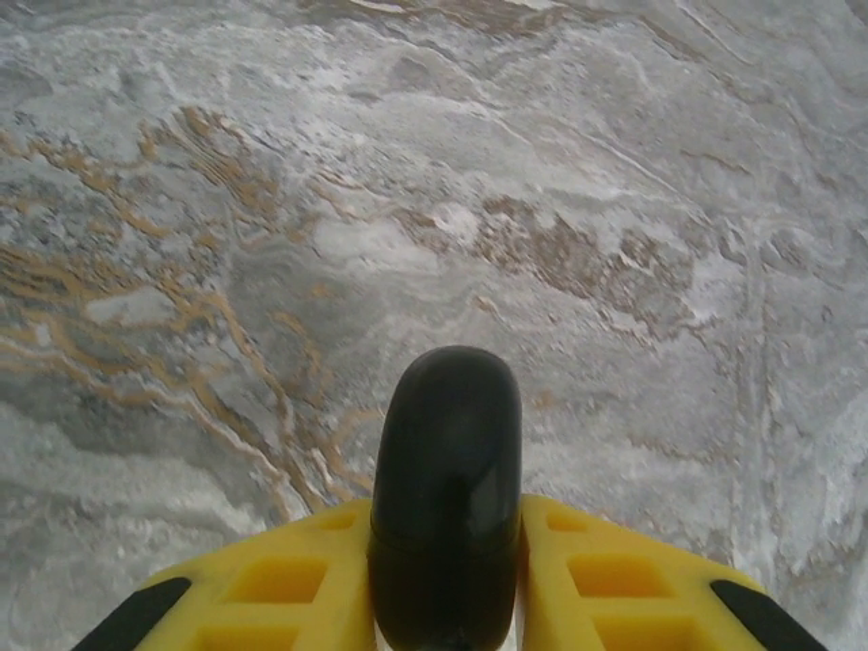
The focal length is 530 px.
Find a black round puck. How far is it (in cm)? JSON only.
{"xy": [448, 461], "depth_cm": 6.7}
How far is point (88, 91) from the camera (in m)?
0.119
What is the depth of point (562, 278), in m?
0.196
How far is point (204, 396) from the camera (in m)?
0.124
